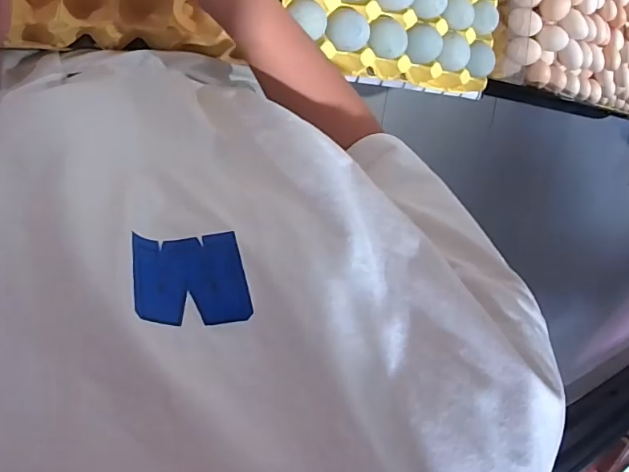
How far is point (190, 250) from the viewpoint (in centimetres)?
22.4

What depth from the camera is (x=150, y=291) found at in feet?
0.662

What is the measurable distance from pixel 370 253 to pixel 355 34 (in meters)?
0.279

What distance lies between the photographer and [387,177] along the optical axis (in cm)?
35.5

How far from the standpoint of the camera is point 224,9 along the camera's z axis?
31.0cm

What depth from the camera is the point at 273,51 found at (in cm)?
33.8

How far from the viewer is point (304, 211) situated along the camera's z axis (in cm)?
25.3

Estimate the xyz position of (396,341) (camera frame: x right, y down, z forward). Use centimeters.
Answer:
(3.9, 4.8, 22.2)

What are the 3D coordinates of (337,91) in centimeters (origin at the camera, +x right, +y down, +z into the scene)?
(2.0, -11.0, 37.2)

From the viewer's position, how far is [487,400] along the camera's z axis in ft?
0.675

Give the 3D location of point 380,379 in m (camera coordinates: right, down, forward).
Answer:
(0.031, 0.061, 0.206)

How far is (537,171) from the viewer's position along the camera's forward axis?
2.060 m

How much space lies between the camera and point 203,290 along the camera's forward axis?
212 mm

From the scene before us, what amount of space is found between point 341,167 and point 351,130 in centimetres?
9.9
